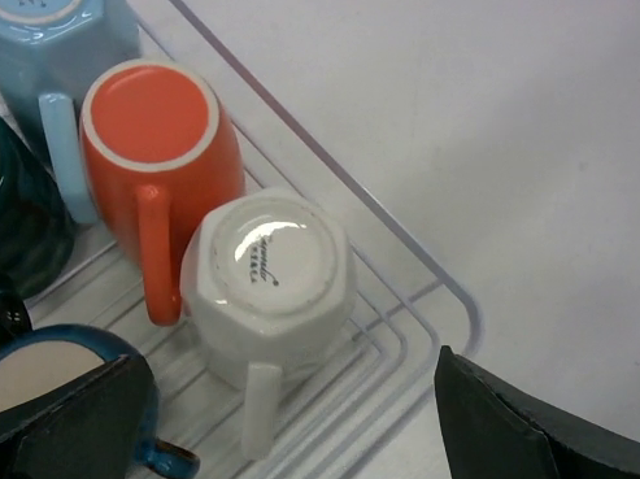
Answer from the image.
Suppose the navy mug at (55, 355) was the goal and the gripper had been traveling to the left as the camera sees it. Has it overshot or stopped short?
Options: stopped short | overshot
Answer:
stopped short
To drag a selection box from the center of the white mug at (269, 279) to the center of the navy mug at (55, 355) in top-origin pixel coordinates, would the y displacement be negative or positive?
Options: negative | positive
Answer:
positive
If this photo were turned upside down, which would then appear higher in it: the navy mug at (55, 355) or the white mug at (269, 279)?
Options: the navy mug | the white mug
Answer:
the navy mug
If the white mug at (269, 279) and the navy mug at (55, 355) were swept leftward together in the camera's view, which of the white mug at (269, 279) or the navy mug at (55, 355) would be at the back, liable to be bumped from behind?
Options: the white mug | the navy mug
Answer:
the white mug
